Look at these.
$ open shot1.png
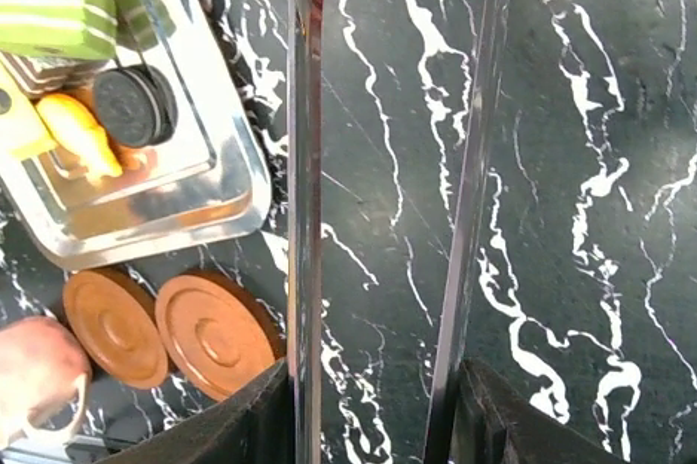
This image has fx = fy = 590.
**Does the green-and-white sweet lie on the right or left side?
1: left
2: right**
1

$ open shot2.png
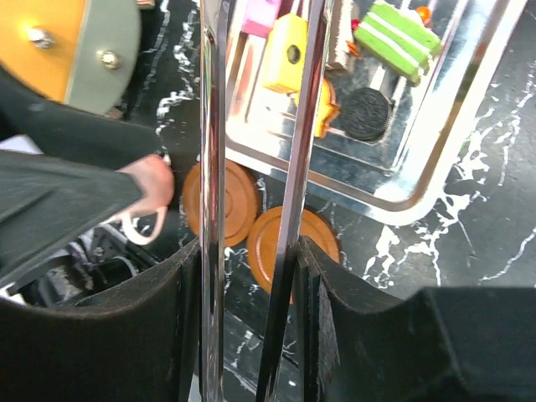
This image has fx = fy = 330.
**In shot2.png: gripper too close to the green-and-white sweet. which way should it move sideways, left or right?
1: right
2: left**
2

